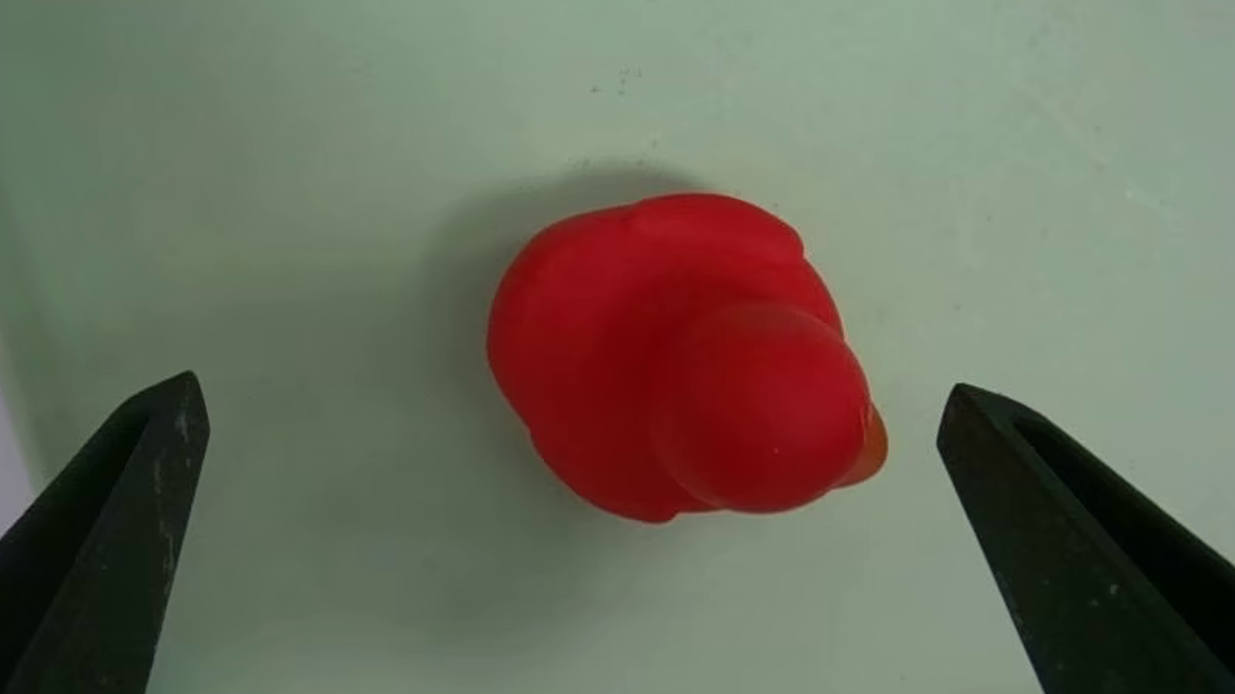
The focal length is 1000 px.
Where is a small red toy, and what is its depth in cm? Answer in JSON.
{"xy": [686, 359], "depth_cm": 11.9}
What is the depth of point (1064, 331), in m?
0.154
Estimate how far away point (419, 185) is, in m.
0.150
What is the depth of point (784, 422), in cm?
11.5
